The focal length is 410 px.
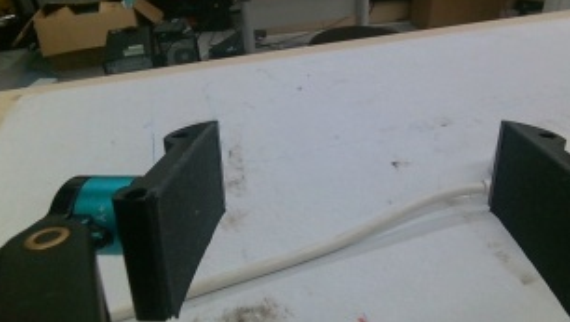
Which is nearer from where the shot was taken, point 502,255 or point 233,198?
point 502,255

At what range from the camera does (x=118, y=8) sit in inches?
87.17

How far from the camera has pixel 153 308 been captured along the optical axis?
0.254ft

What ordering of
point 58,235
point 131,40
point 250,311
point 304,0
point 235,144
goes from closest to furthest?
point 58,235 < point 250,311 < point 235,144 < point 131,40 < point 304,0

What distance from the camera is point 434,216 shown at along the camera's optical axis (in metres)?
0.249

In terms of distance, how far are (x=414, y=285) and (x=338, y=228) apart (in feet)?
0.190

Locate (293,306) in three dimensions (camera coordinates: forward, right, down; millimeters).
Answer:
(207, 5, 73)

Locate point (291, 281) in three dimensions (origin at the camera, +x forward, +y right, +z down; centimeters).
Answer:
(21.9, 0.4, 6.5)

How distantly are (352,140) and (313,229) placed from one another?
10.6 cm

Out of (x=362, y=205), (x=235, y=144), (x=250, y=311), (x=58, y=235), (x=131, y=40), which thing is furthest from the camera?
(x=131, y=40)

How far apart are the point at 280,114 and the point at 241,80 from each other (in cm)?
9.2

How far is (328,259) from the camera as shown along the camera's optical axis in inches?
9.01

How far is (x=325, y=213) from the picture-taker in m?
0.260

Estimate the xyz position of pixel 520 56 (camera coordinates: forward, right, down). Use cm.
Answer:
(45.3, 28.1, -12.4)

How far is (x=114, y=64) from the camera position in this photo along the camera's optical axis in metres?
1.453

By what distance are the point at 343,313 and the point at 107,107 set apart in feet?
1.033

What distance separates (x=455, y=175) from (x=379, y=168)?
5.5cm

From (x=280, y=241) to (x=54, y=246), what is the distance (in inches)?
7.33

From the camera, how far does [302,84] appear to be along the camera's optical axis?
16.66 inches

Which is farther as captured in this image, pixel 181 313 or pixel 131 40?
pixel 131 40

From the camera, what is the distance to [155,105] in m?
0.406

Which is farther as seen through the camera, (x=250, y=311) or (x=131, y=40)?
(x=131, y=40)

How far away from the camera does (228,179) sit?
0.297 meters
